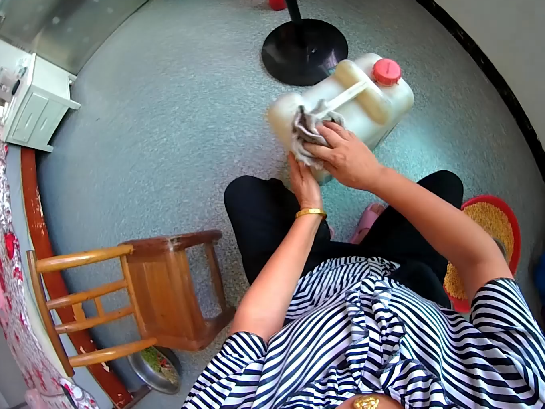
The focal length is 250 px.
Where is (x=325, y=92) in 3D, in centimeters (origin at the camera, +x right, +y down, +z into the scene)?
(11.3, -24.2, 48.4)

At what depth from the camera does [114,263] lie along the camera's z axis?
103.2cm

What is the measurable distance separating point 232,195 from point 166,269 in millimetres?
326

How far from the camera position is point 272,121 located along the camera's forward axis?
484mm

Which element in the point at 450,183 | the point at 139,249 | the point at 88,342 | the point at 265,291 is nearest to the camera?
the point at 265,291

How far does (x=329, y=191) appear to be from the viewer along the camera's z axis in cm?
85.5

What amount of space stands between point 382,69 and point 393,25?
661mm

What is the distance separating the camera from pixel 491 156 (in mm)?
708

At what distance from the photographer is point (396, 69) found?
0.421 meters

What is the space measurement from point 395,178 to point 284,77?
743 millimetres

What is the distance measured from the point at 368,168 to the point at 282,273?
22.0 cm

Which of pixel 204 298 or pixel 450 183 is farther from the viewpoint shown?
pixel 204 298

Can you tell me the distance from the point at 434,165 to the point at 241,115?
776 millimetres

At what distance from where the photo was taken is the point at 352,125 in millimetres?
486

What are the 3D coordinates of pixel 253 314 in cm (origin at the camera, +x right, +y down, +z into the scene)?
(-3.1, 16.4, 34.1)

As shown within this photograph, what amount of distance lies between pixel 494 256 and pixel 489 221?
0.736 m

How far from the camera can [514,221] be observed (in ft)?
2.129

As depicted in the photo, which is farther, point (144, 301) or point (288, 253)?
point (144, 301)

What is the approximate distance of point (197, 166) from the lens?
3.122 ft

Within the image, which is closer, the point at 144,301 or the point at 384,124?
the point at 384,124

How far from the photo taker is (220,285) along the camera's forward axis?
87.2cm

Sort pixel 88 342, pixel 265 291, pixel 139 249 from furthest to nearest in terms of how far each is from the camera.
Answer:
pixel 88 342 → pixel 139 249 → pixel 265 291

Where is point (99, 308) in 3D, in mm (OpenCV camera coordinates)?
(-539, 321, 568)
